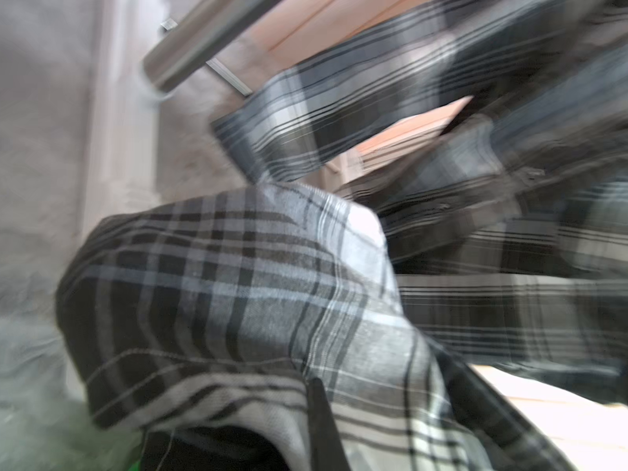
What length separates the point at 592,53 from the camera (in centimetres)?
26.7

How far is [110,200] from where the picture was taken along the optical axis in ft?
0.53

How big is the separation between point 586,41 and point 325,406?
0.41 m

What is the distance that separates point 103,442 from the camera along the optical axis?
165 mm

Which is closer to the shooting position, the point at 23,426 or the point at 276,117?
the point at 23,426

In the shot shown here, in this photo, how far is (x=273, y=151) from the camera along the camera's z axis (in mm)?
332

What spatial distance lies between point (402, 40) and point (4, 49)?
334mm

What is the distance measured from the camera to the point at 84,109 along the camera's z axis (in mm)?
188

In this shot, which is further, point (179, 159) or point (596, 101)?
point (596, 101)

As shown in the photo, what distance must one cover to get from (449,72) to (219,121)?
0.26 metres

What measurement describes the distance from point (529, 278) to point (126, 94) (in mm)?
388

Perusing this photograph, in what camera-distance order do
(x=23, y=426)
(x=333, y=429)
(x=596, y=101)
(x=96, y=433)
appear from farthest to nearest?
(x=596, y=101) > (x=96, y=433) > (x=23, y=426) > (x=333, y=429)

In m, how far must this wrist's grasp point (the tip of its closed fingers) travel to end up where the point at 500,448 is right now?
0.07

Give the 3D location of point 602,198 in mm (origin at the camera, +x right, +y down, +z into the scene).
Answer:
(295, -35, 277)

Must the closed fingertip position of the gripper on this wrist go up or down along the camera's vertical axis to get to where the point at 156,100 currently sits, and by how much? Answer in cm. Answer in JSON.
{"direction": "up", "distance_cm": 14.1}

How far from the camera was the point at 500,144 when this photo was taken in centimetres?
30.8

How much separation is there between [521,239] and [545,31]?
0.677 ft

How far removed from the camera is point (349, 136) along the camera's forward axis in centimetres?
34.3

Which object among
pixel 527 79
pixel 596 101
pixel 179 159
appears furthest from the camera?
pixel 527 79

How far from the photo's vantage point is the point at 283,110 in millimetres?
315

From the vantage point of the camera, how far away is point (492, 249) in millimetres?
335

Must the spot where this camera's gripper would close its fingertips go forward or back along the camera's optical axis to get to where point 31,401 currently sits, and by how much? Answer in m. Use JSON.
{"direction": "forward", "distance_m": 0.047}

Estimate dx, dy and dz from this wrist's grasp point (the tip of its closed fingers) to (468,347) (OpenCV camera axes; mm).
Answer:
(173, 65, 200)

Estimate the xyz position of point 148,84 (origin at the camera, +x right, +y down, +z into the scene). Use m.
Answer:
(-0.110, -0.093, 0.173)

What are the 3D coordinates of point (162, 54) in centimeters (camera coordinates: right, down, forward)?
(-9.2, -10.2, 15.9)

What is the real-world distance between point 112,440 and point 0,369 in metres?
0.08
